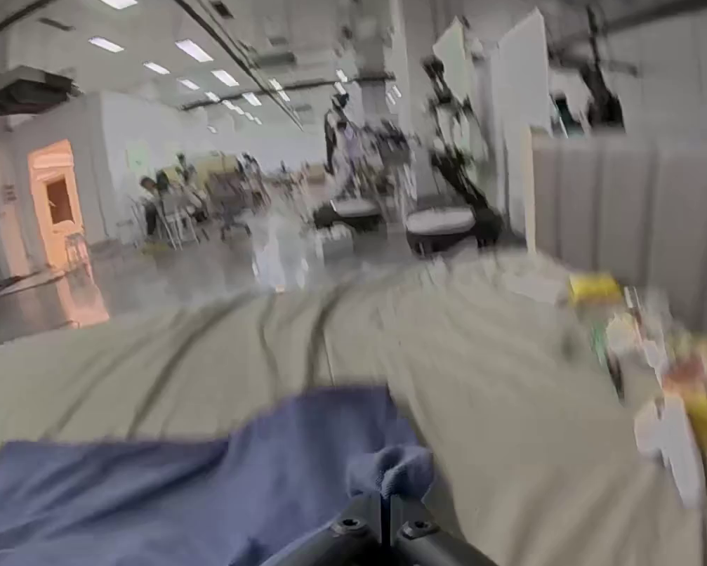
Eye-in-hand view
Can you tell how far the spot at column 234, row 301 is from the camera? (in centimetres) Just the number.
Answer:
100.9
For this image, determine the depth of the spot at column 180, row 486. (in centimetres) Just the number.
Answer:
38.2
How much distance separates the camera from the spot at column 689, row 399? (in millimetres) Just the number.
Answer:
314
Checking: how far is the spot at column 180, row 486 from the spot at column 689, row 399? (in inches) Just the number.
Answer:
22.7
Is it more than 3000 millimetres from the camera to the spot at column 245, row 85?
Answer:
Yes
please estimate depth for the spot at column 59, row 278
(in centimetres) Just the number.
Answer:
511.1
